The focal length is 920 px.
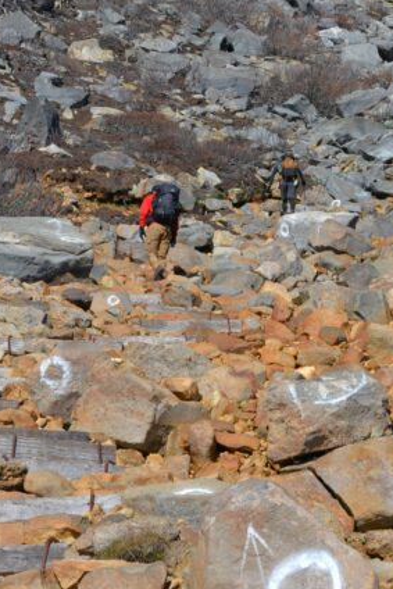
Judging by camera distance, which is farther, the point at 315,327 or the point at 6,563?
the point at 315,327

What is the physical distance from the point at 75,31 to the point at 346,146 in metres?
8.19

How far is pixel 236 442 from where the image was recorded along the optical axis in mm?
5546

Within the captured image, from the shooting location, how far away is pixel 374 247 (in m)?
12.1

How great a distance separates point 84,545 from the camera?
426 centimetres

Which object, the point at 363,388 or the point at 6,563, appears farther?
the point at 363,388

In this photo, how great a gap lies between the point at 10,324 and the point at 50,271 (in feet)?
6.69

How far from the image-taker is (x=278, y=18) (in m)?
26.3

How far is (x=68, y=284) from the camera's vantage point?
9809 millimetres

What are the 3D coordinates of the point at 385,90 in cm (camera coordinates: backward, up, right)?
(-2141, 480, 445)

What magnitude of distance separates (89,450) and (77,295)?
3567 mm

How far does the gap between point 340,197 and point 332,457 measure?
1123 cm

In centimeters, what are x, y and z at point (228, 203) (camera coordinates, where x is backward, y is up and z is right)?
(-1550, 153, 54)

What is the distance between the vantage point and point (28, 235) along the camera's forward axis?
10.2 metres

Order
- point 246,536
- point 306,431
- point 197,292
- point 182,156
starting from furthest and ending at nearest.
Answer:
point 182,156 → point 197,292 → point 306,431 → point 246,536

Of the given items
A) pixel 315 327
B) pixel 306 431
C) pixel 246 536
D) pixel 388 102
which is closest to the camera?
pixel 246 536

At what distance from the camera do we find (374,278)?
10104 millimetres

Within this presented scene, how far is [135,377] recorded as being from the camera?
5822 mm

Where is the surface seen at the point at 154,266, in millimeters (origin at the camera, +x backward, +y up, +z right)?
(-11224, 346, -502)

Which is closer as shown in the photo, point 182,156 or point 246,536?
point 246,536

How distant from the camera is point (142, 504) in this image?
467cm

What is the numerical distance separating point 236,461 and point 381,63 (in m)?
20.9

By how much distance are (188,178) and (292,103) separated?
18.6 feet
